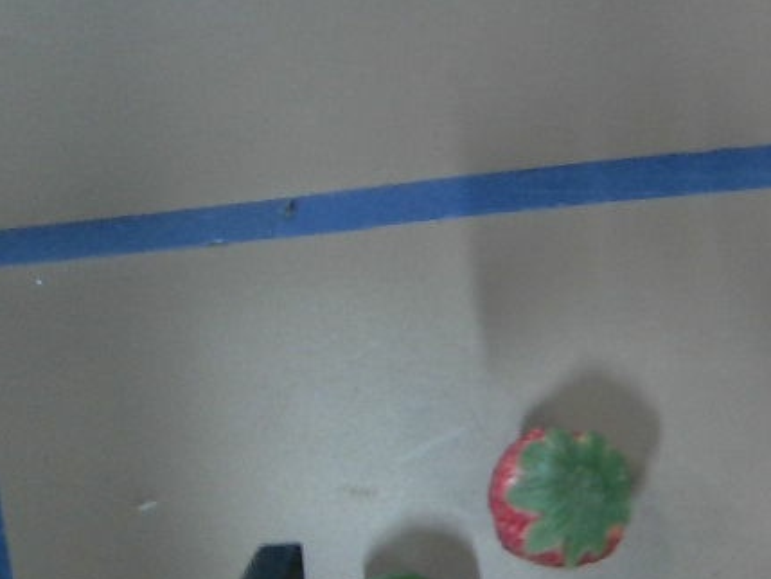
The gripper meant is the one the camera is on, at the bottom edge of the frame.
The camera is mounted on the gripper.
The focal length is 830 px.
<question>Is the small red strawberry at <561, 482> left or right of the gripper, and by how much? Reply in plain English.</question>
<answer>Something like 3 mm right.</answer>
